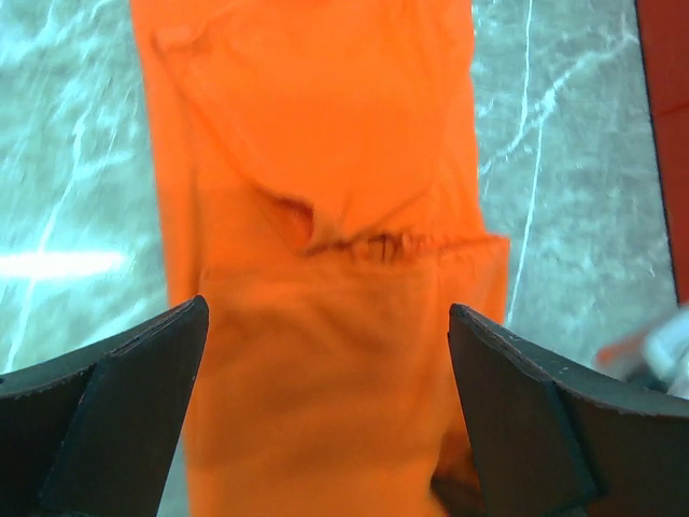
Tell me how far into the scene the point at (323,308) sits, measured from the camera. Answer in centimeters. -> 24.0 cm.
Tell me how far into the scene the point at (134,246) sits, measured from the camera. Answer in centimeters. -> 21.6 cm.
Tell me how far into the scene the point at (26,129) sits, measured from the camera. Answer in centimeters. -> 20.2 cm.
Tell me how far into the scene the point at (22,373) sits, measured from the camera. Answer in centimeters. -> 8.4 cm.
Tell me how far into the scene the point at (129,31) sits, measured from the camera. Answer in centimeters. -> 22.5 cm.
